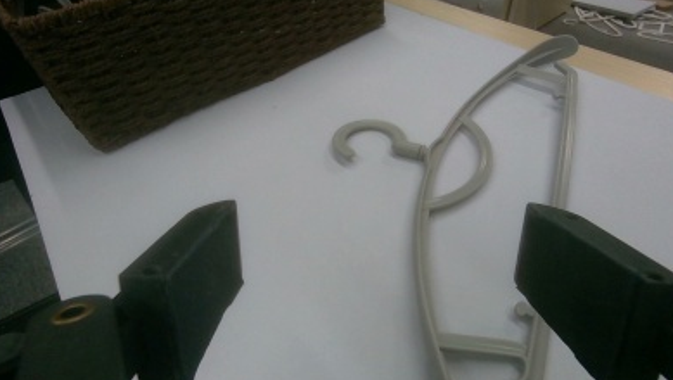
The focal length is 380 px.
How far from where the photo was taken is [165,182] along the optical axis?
326 millimetres

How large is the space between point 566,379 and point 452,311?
0.214 ft

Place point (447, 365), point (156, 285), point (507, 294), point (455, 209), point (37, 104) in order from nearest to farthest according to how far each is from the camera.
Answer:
point (156, 285) < point (447, 365) < point (507, 294) < point (455, 209) < point (37, 104)

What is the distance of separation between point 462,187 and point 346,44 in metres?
0.28

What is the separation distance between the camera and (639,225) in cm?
25.2

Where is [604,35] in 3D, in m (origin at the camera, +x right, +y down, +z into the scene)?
(1.302, -0.752, 1.796)

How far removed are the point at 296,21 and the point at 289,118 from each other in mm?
121

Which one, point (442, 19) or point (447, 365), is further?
point (442, 19)

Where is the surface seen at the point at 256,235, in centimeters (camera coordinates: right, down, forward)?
(-5.8, 3.4, 27.8)

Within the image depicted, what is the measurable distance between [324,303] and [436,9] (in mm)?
494

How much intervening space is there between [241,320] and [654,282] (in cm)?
21.5

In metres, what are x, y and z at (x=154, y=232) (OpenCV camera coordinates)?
(-0.138, 0.032, 0.288)

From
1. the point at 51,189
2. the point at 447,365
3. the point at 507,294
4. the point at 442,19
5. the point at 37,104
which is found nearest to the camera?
the point at 447,365

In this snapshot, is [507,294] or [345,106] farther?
[345,106]

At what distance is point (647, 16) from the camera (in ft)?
6.14

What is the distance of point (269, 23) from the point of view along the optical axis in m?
0.40

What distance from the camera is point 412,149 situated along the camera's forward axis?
31.6 centimetres

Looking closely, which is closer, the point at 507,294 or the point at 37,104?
the point at 507,294

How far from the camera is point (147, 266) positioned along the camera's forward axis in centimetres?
6.8

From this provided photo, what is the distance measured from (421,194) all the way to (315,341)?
12.9 cm

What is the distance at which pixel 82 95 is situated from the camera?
32.3cm

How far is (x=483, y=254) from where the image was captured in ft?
0.81

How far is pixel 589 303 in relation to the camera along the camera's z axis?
0.245ft
